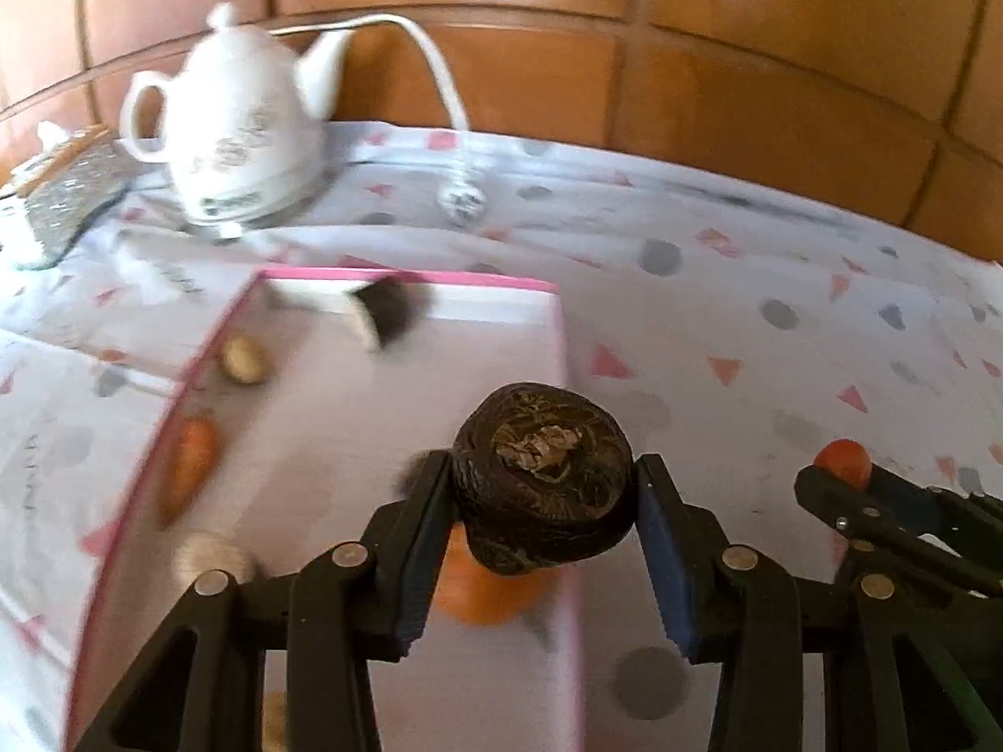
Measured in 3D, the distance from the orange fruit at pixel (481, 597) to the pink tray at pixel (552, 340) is 134 mm.
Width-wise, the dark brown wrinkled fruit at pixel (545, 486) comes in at 43 mm.
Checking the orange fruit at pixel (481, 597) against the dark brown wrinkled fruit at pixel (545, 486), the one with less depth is the dark brown wrinkled fruit.
